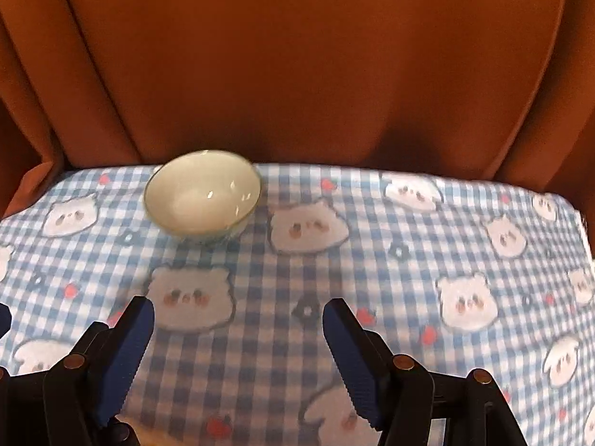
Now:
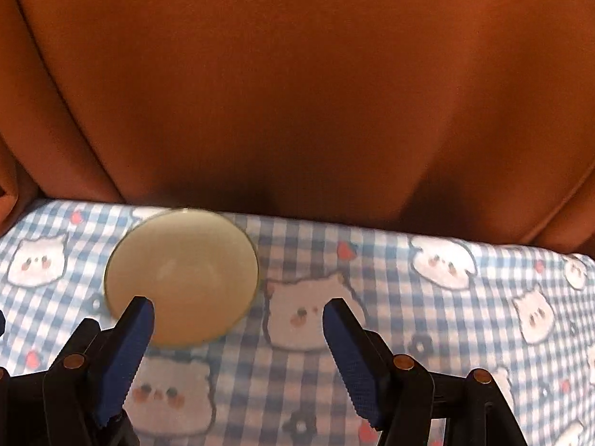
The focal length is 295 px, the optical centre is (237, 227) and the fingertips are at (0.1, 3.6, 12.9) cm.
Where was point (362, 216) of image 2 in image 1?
[339, 157]
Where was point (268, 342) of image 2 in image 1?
[273, 249]
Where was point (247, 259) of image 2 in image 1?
[251, 182]
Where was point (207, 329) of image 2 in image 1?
[224, 237]
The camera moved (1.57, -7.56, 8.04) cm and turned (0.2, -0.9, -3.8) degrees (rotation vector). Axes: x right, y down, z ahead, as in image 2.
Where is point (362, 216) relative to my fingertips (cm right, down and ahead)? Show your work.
Match in image 1: (339, 157)
Lens distortion: too large to triangulate
Estimated depth ≈ 31.8 cm
Right of the camera ≈ 14.4 cm
Down from the camera ≈ -1.2 cm
Offset = (right, down, depth) - fingertips = (14.4, -1.2, 31.8) - (0.1, 3.6, 12.9) = (14.3, -4.8, 18.9) cm
Is that point where the fingertips would close? no
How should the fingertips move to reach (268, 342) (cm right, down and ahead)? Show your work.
Match in image 1: (273, 249)
Lens distortion: too large to triangulate
Estimated depth ≈ 25.3 cm
Right of the camera ≈ 2.8 cm
Down from the camera ≈ 10.5 cm
Offset = (right, down, depth) - fingertips = (2.8, 10.5, 25.3) - (0.1, 3.6, 12.9) = (2.7, 6.9, 12.4) cm
Is that point where the fingertips would close? no
